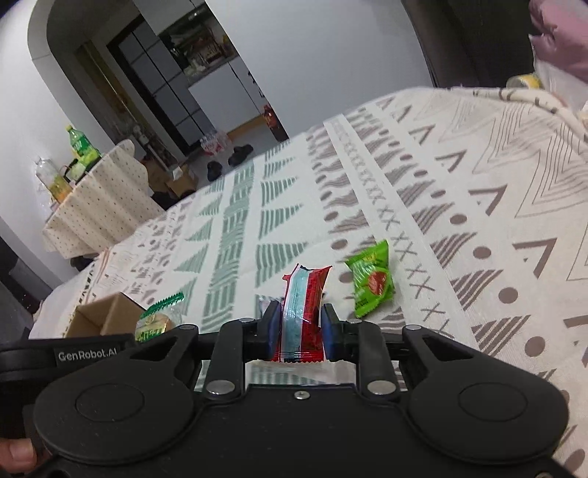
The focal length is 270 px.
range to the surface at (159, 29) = 1.81 m
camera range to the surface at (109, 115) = 2.35 m
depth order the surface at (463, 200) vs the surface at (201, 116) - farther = the surface at (201, 116)
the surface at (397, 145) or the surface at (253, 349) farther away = the surface at (397, 145)
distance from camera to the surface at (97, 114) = 2.19 m
